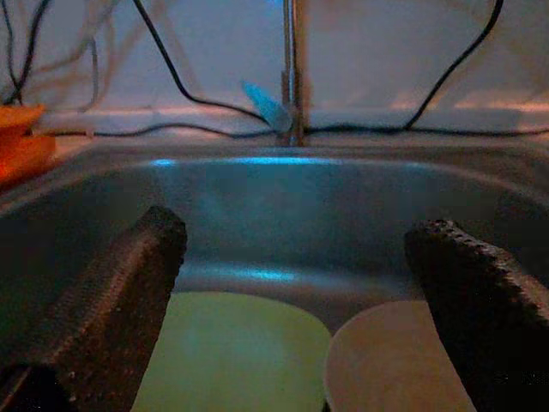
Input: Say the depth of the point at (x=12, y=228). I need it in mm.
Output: 297 mm
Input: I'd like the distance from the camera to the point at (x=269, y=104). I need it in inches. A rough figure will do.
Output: 15 in
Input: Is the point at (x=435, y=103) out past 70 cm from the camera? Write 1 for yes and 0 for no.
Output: 0
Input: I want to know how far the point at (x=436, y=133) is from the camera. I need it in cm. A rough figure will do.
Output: 43 cm
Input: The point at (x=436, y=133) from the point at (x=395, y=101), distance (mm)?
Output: 66 mm
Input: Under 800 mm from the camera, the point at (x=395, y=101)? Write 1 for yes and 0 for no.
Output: 1
